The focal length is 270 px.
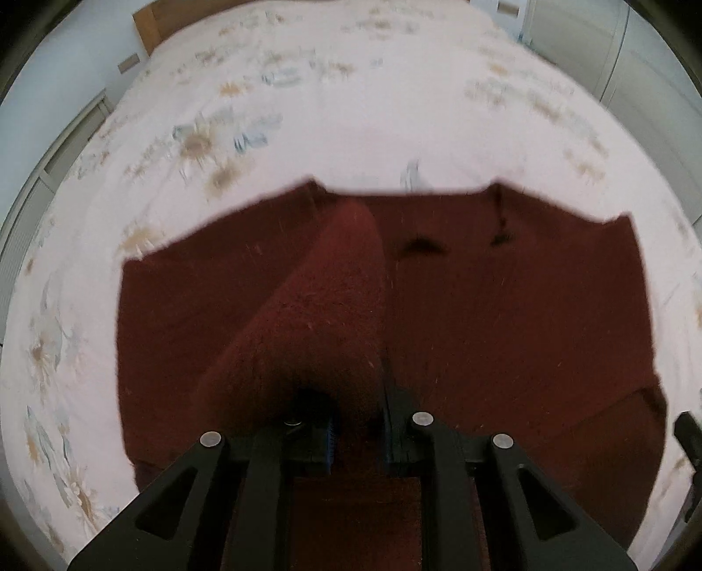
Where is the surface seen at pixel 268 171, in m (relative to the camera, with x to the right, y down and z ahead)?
(-0.089, -0.128, 0.253)

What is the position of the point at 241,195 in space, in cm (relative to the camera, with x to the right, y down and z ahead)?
(-11.3, -10.0, 24.3)

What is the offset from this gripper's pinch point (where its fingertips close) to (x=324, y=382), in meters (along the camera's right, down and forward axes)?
(-0.009, -0.006, -0.046)

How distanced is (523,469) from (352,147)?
29.7cm

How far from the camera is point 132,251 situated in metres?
0.229

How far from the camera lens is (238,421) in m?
0.079

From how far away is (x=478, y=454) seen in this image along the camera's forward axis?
63 mm

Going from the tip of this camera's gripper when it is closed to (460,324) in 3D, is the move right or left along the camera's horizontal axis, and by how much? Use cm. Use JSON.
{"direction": "right", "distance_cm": 6.7}

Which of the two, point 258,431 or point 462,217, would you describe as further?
point 462,217

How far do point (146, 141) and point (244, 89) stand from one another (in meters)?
0.213

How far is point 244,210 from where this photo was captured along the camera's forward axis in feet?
0.688

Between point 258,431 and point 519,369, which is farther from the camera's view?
point 519,369

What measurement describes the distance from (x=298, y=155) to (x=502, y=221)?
0.703 ft

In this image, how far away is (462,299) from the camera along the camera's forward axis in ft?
0.543

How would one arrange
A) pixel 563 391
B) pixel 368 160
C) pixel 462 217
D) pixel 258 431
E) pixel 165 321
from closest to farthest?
pixel 258 431 → pixel 563 391 → pixel 165 321 → pixel 462 217 → pixel 368 160

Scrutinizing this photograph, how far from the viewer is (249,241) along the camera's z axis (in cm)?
19.6

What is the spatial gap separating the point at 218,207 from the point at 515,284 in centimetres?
27.4

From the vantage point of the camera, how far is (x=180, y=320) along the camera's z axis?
0.166 m

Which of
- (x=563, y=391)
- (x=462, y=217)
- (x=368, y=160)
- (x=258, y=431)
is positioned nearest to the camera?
(x=258, y=431)

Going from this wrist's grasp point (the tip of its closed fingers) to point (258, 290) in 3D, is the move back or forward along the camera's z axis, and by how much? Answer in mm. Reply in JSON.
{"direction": "forward", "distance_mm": 42}

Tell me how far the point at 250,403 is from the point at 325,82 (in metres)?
0.466

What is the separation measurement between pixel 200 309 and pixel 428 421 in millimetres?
164

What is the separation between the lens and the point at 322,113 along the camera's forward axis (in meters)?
0.297

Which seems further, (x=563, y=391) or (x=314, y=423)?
(x=563, y=391)

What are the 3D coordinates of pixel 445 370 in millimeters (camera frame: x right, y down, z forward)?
(54, 44, 147)

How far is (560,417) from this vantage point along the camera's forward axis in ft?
0.440

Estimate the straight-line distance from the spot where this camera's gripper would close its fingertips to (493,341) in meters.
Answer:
0.091
